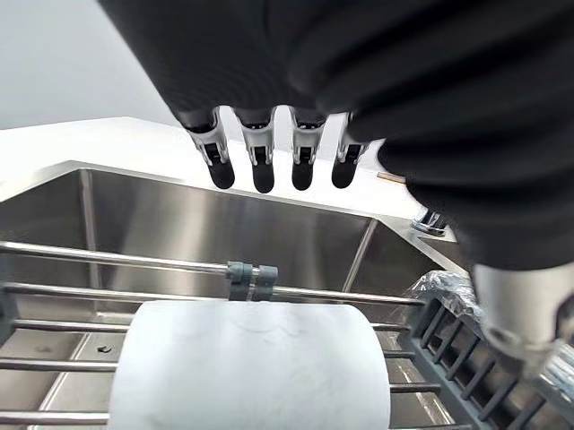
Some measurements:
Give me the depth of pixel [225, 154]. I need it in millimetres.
about 154 mm

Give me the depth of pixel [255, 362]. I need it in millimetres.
about 77 mm

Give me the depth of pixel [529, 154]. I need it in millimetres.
about 53 mm

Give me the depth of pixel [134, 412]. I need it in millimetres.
about 67 mm

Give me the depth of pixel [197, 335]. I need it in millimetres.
about 79 mm

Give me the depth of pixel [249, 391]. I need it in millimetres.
about 76 mm

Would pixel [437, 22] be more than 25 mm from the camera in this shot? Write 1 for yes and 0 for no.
1

